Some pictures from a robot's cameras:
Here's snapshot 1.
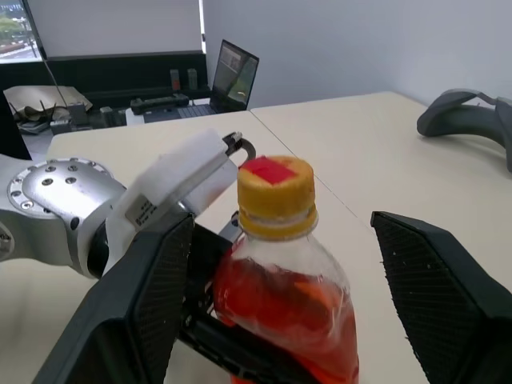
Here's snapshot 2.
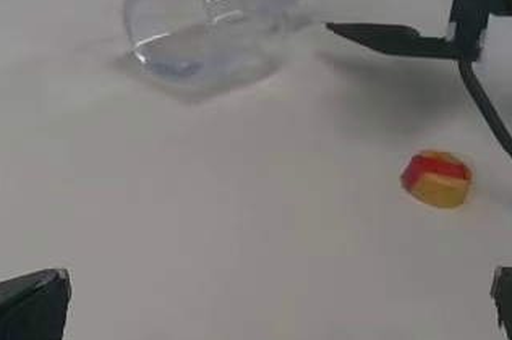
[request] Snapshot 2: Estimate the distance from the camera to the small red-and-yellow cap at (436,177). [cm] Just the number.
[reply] 29
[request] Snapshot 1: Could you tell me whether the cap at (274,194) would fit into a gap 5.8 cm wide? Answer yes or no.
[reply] Yes.
